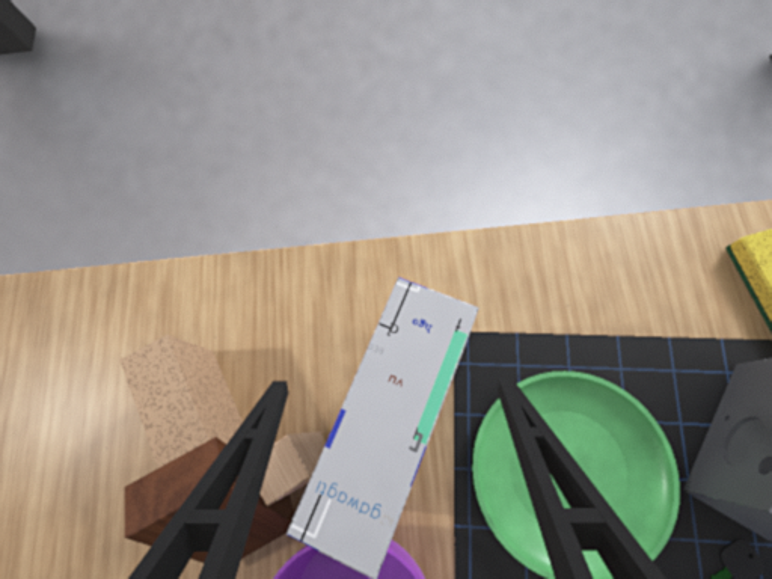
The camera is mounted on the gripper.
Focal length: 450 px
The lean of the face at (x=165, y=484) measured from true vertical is 64 deg.
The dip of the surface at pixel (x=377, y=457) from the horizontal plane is 0 deg.
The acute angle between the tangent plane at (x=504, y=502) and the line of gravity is 68 deg.
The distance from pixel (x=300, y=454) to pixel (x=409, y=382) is 12 centimetres.
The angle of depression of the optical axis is 73 deg.
